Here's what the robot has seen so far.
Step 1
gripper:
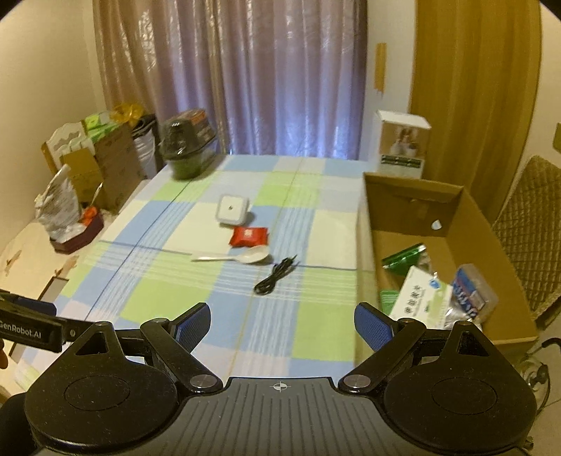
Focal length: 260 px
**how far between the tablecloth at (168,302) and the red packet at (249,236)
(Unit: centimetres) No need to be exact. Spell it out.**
nineteen centimetres

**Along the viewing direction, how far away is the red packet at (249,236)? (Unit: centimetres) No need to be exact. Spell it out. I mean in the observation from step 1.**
forty-nine centimetres

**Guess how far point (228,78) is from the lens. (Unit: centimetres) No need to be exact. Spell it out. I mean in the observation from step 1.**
one hundred thirty-three centimetres

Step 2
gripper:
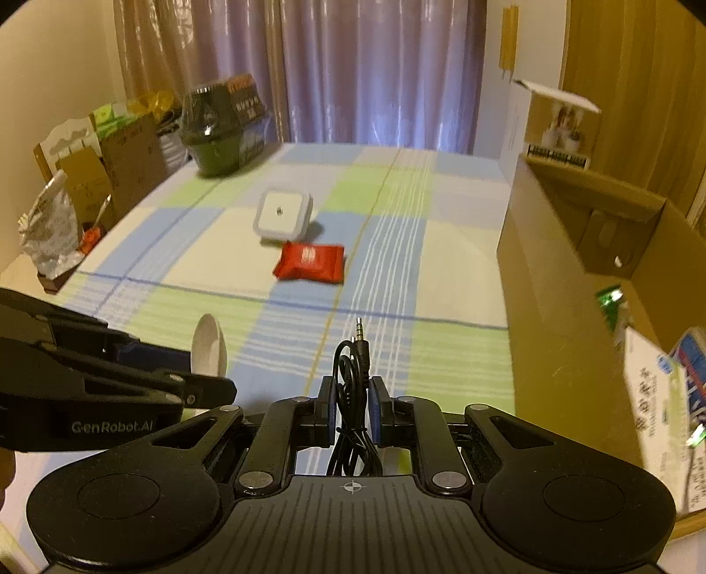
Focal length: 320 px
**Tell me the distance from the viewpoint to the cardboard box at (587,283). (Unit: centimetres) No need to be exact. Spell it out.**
fourteen centimetres

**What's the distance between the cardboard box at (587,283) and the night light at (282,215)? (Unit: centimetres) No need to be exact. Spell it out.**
thirty-two centimetres

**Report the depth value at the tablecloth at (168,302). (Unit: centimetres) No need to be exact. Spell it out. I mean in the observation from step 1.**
forty centimetres

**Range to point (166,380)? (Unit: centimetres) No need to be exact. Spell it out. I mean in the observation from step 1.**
five centimetres

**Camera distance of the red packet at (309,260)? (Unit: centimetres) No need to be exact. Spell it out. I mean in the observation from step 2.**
thirty-three centimetres

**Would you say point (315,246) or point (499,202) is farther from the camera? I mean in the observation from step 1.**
point (499,202)

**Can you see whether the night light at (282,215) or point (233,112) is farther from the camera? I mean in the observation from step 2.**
point (233,112)

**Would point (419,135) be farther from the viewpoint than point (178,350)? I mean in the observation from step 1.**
yes

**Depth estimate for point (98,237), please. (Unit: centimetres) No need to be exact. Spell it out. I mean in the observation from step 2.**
eighty-four centimetres

